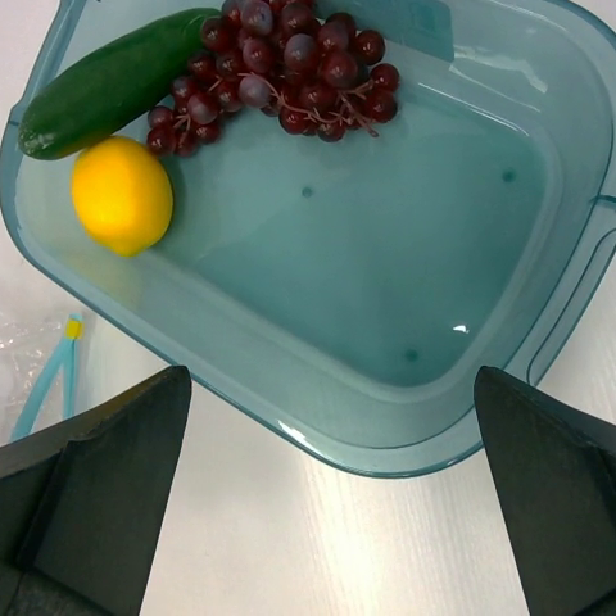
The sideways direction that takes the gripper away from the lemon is right.
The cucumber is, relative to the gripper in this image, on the left.
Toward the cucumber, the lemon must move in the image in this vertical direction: up.
